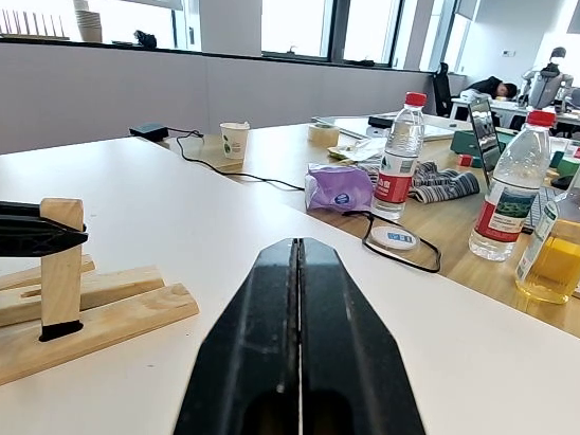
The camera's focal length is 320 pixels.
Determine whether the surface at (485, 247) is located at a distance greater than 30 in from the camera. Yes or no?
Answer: no
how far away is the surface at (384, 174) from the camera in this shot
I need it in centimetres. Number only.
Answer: 58.1
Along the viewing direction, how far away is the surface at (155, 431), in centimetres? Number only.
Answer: 22.9
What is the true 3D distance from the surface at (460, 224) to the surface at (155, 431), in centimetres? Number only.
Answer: 59.6
